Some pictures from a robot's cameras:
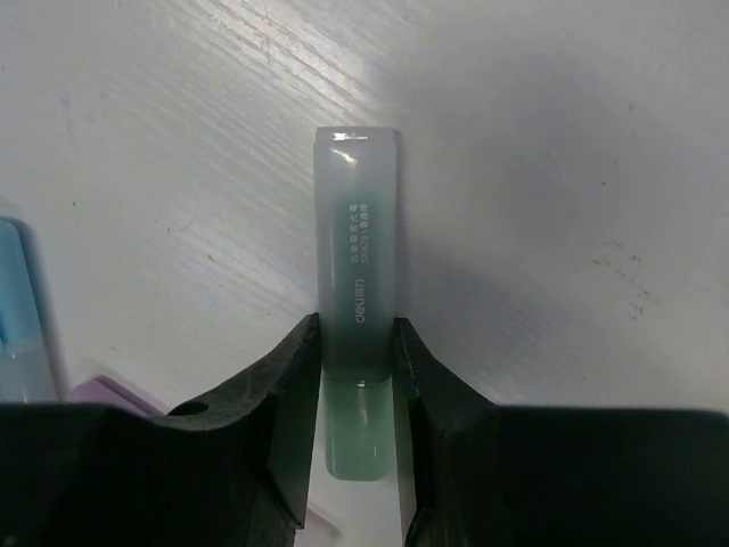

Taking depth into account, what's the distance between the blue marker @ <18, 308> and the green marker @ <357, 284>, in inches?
4.6 inches
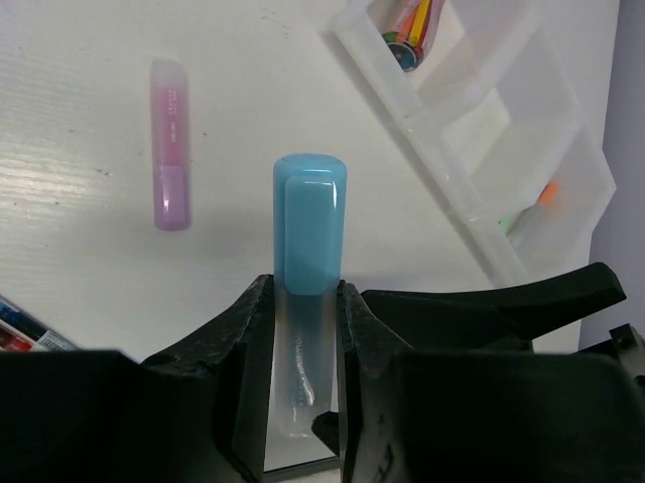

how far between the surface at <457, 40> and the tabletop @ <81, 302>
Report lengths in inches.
17.3 inches
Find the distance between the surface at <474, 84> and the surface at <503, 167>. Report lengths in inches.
5.7 inches
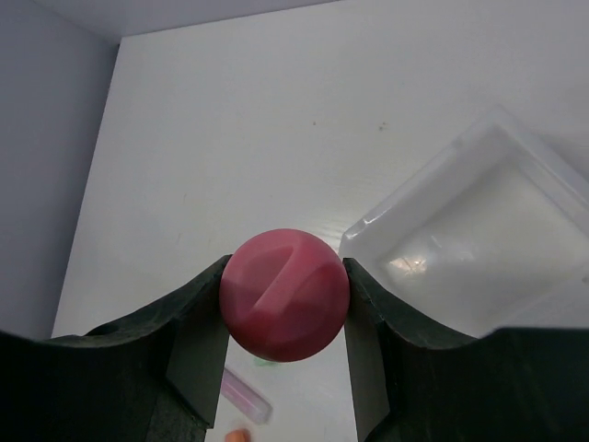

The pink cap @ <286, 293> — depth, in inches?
4.4 inches
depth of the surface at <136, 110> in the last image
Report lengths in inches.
24.8 inches
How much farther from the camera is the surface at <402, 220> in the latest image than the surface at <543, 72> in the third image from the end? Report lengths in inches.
8.6 inches
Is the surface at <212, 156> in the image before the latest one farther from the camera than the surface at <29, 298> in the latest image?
no
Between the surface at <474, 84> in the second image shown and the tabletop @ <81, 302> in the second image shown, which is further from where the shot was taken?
the surface at <474, 84> in the second image shown
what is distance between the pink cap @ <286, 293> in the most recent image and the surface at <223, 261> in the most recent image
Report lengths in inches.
1.4 inches
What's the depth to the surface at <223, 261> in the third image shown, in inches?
5.3 inches
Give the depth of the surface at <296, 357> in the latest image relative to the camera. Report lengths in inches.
4.5 inches
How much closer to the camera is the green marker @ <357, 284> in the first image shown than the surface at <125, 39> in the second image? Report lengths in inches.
5.1 inches
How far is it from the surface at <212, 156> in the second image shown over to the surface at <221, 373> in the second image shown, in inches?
10.4 inches
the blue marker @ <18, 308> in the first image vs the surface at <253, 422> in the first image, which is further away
the blue marker @ <18, 308> in the first image
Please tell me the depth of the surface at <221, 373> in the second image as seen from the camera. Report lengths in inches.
2.5 inches
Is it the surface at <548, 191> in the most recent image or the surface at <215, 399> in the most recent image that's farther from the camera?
the surface at <548, 191> in the most recent image
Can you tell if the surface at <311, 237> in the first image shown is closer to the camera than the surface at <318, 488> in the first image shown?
yes
